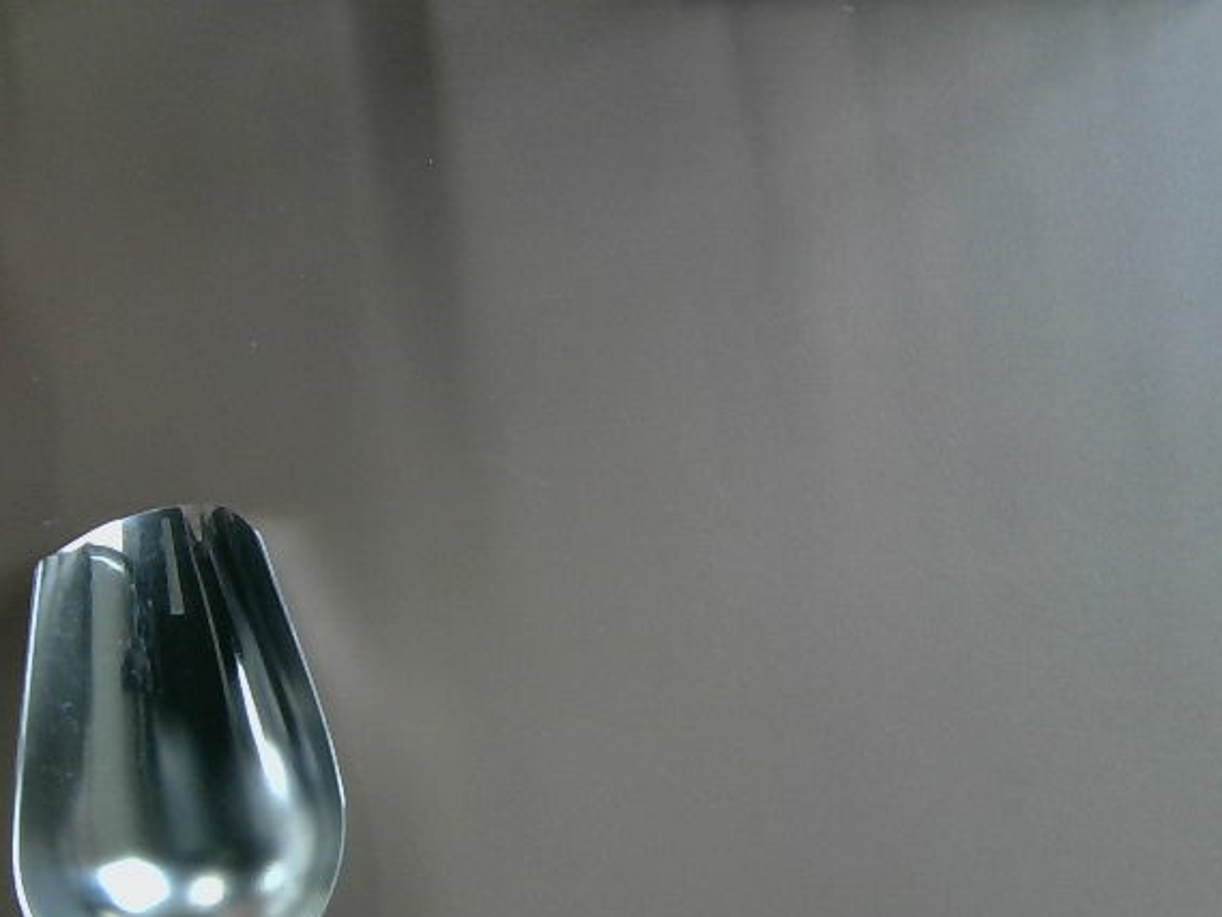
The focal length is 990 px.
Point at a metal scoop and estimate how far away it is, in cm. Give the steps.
Pixel: (181, 765)
Endpoints: (16, 768), (338, 768)
Size in pixels = 338 − 16 = 322 px
True size ≈ 9.5 cm
Depth = focal length × true size / size in pixels = 990 × 9.5 / 322 = 29.2 cm
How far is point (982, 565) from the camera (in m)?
0.338
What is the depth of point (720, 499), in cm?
33.4
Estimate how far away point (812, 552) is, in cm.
33.5
